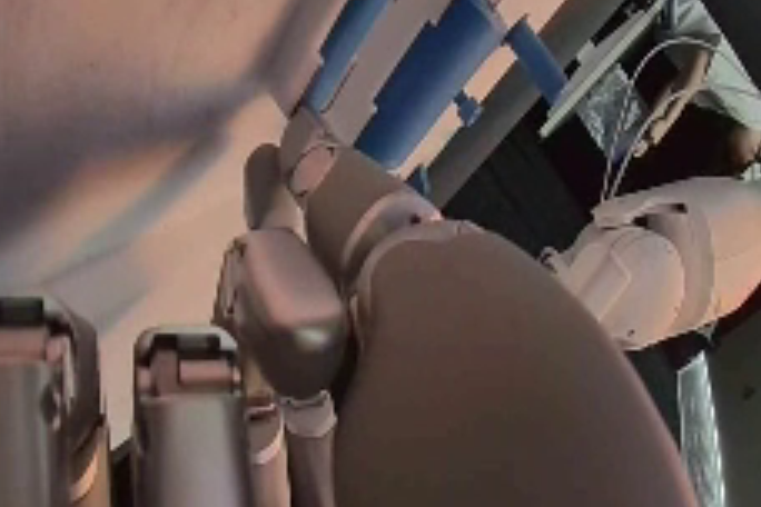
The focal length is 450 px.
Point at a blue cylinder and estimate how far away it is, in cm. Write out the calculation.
Location: (442, 55)
Endpoints: (407, 54), (457, 93)
Size in pixels = √((457 - 407)² + (93 - 54)²) = 63 px
True size ≈ 1.9 cm
Depth = focal length · true size / size in pixels = 450 · 1.9 / 63 = 13.6 cm
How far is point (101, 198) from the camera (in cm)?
10.5
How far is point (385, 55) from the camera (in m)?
0.129
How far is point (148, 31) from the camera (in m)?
0.079
